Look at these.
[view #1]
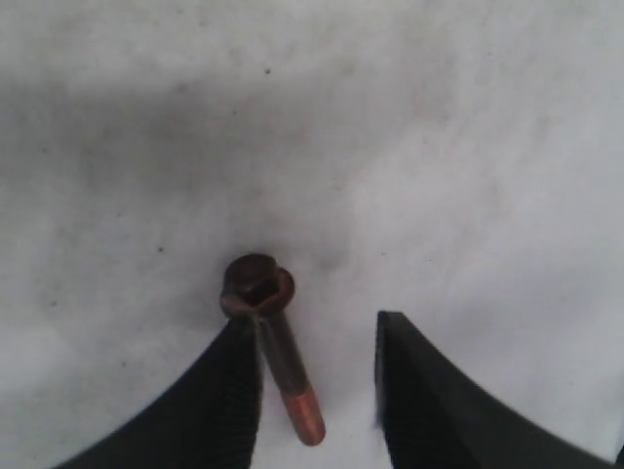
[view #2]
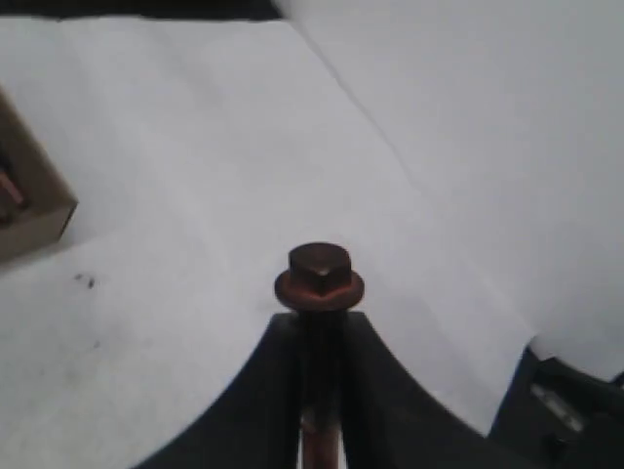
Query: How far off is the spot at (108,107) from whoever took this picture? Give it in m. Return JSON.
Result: {"answer_m": 0.482}
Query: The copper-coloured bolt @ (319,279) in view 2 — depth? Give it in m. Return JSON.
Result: {"answer_m": 0.098}
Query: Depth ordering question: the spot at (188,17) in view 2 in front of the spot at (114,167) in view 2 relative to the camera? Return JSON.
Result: {"answer": false}
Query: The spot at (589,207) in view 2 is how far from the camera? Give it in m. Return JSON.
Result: {"answer_m": 0.537}
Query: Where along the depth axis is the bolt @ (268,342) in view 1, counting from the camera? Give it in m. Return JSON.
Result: {"answer_m": 0.130}
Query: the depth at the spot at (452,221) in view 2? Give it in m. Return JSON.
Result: {"answer_m": 0.650}
